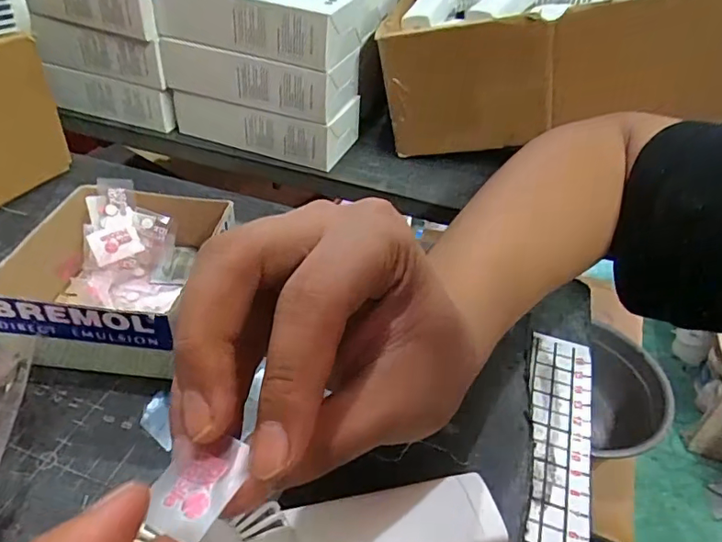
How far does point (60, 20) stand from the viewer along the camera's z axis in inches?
16.90

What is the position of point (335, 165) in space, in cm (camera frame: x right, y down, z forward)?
(-2.1, -8.7, 43.6)

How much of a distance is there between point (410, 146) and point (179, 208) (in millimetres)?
223

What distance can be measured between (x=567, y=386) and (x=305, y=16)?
293 millimetres

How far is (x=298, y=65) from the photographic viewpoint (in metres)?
0.389

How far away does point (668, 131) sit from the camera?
0.318m

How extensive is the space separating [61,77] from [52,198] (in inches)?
6.06

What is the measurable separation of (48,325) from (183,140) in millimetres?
266

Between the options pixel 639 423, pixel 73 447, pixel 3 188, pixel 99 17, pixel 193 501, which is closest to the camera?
pixel 193 501

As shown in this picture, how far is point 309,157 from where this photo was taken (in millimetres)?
435

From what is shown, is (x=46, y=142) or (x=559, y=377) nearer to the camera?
(x=559, y=377)

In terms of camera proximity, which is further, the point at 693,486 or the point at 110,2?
the point at 693,486

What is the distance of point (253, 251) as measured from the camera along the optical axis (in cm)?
15.1

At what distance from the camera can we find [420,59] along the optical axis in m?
0.404

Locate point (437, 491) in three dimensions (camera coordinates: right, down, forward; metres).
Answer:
(0.029, 0.084, 0.201)

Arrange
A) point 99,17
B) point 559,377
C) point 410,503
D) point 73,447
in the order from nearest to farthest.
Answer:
point 410,503 → point 73,447 → point 559,377 → point 99,17

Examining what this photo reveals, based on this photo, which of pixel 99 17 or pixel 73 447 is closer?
pixel 73 447

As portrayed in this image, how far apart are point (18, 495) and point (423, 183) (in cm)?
33.6

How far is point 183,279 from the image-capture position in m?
0.309

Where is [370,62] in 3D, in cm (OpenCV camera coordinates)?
(0.8, -18.4, 46.5)

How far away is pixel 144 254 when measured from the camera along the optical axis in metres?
0.310

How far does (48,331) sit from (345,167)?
10.38 inches

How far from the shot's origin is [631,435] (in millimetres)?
724
